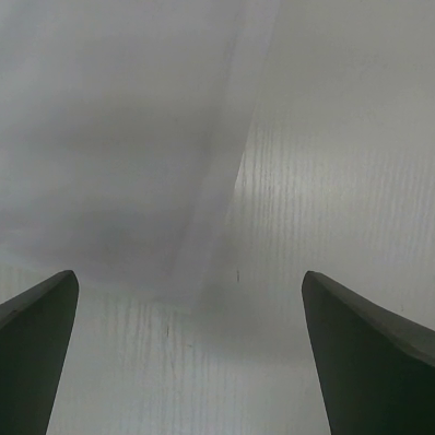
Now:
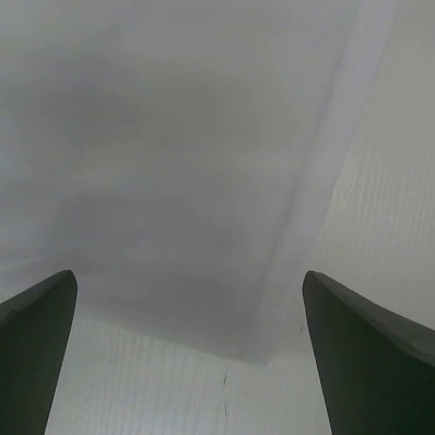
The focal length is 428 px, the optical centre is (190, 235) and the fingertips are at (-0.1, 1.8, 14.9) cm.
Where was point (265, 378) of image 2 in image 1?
[206, 328]
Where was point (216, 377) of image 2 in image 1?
[159, 328]
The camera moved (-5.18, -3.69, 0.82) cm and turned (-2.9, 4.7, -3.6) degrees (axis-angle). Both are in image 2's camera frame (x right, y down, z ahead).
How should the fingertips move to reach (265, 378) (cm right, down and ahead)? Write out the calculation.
Match in image 1: (206, 328)
Lens distortion: small
With the camera's turn undone = (206, 328) rotated by (2.9, -4.7, 3.6) degrees = (166, 305)
Parallax in x = 166 - 265 = -99 px
Pixels from centre = 166 - 190 = -24 px
Depth = (focal length * move right - pixels from centre * move ahead) / parallax = (428 * (-5.18) - (-24) * 0.82) / (-99) = (-2217.04 - (-19.68)) / (-99) = -2197.36 / (-99) = 22.2 cm
Right of the camera = (x - centre x) * depth / focal length = (265 - 190) * 22.2 / 428 = 3.9 cm
Down from the camera = (y - centre y) * depth / focal length = (378 - 235) * 22.2 / 428 = 7.4 cm
From the fingertips = (right, down, depth) - fingertips = (3.9, 7.4, 22.2) - (-0.1, 1.8, 14.9) = (4.0, 5.6, 7.3) cm
If I closed now, would that point be between the fingertips? no
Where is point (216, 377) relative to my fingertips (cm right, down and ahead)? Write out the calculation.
Match in image 1: (159, 328)
Lens distortion: small
With the camera's turn undone = (159, 328) rotated by (2.9, -4.7, 3.6) degrees = (119, 303)
Parallax in x = 119 - 216 = -97 px
Pixels from centre = 119 - 190 = -71 px
Depth = (focal length * move right - pixels from centre * move ahead) / parallax = (428 * (-5.18) - (-71) * 0.82) / (-97) = (-2217.04 - (-58.22)) / (-97) = -2158.82 / (-97) = 22.3 cm
Right of the camera = (x - centre x) * depth / focal length = (216 - 190) * 22.3 / 428 = 1.4 cm
Down from the camera = (y - centre y) * depth / focal length = (377 - 235) * 22.3 / 428 = 7.4 cm
From the fingertips = (right, down, depth) - fingertips = (1.4, 7.4, 22.3) - (-0.1, 1.8, 14.9) = (1.5, 5.6, 7.4) cm
If I closed now, would that point be between the fingertips? no
